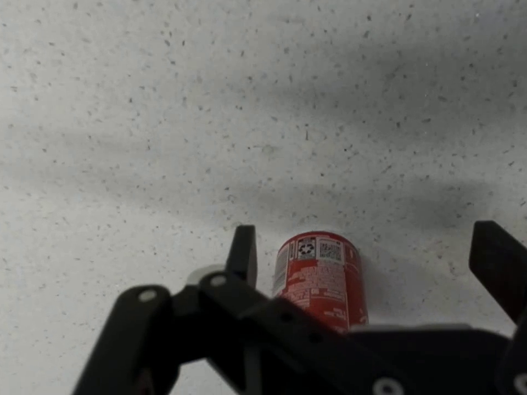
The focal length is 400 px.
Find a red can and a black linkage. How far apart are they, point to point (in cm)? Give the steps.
Red can: at (322, 269), depth ≈ 22.8 cm
Black linkage: at (262, 315), depth ≈ 9.0 cm
Offset across the image ≈ 3.0 cm
Depth offset = 22.8 − 9.0 = 13.8 cm
Straight-line distance = √(offset across the image² + depth offset²) = √(3.0² + 13.8²) = 14.1 cm
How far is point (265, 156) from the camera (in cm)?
23.5
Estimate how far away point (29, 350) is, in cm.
35.2
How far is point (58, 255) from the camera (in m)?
0.288
